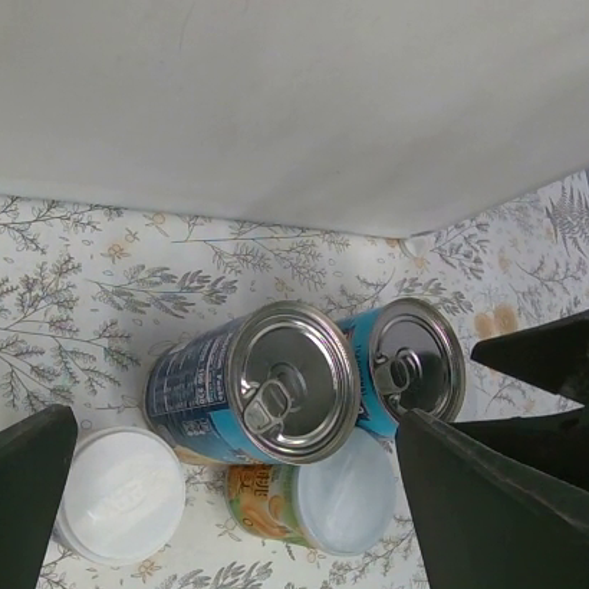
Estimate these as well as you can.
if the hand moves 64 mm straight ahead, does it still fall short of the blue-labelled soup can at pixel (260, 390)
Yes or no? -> Yes
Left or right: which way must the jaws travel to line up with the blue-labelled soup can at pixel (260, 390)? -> Right
